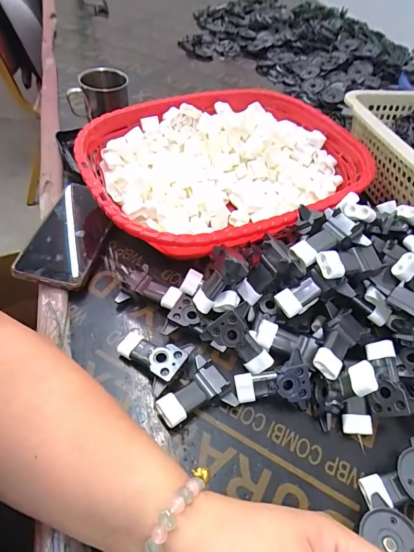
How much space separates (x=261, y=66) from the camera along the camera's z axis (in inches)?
32.76

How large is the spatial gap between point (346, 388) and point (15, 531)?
33.3 cm

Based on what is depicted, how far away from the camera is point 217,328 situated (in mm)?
340

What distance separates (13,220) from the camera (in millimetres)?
1457

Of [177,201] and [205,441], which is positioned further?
[177,201]

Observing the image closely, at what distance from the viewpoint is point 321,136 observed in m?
0.511

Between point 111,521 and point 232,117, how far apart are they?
49.0cm

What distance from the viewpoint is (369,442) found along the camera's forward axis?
1.057 ft

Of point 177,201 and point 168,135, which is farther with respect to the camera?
point 168,135

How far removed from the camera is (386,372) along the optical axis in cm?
32.8

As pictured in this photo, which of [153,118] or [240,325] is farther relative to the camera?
[153,118]

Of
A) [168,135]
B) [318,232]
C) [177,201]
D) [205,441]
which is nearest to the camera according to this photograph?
[205,441]

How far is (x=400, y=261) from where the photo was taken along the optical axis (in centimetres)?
34.2

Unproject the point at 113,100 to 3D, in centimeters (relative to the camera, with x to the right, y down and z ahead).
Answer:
(-15.0, -28.3, 57.7)

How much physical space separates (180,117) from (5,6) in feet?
3.852

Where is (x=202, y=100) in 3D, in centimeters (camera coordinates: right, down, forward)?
(-0.7, -25.2, 51.5)

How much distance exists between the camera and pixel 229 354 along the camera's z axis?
36.1 cm

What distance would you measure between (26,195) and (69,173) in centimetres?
104.4

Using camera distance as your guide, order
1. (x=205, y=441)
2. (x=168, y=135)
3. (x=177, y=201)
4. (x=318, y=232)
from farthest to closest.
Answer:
(x=168, y=135)
(x=177, y=201)
(x=318, y=232)
(x=205, y=441)

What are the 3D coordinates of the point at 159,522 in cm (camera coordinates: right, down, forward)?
(-2.5, 13.1, 19.0)

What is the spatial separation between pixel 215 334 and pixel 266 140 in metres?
0.310

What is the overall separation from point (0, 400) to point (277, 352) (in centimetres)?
23.5

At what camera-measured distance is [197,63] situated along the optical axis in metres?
0.814
